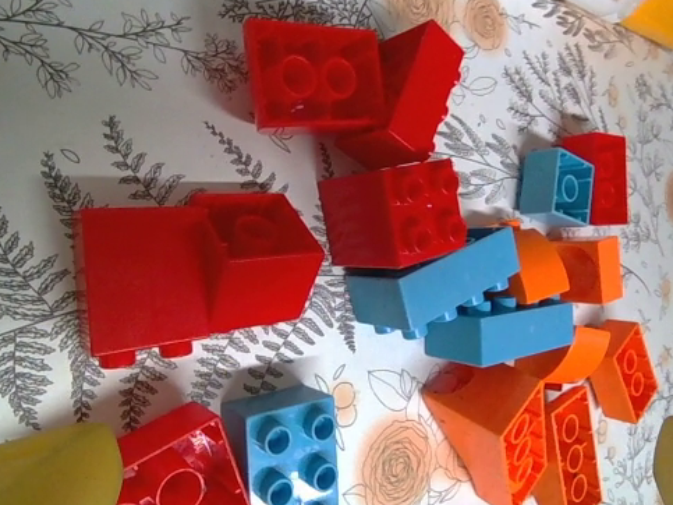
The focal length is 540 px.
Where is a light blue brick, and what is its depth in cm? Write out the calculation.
Position in the image: (280, 431)
Opposite edges: (246, 485), (337, 481)
Size in pixels = √((337 - 246)² + (485 - 481)²) = 91 px
Physical size ≈ 2.9 cm
Distance = focal length · physical size / size in pixels = 540 · 2.9 / 91 = 17.2 cm
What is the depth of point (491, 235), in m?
0.212
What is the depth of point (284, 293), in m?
0.165
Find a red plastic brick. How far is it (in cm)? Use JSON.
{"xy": [395, 216], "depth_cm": 17.1}
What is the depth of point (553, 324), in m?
0.235
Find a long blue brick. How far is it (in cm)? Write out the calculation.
Position in the image: (498, 331)
Opposite edges: (491, 301), (507, 361)
Size in pixels = √((507 - 491)² + (361 - 301)²) = 62 px
Physical size ≈ 2.5 cm
Distance = focal length · physical size / size in pixels = 540 · 2.5 / 62 = 21.8 cm
